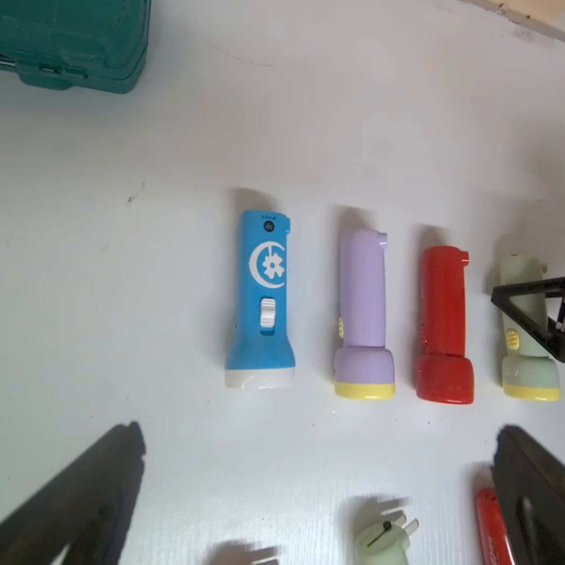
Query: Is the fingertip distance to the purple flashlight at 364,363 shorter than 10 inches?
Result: yes
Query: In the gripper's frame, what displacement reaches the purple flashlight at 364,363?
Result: right: 1.3 inches; down: 4.1 inches; forward: 5.3 inches
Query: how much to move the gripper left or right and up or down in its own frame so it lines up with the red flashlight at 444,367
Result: right: 4.0 inches; down: 5.0 inches
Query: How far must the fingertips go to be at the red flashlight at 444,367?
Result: 8.8 inches
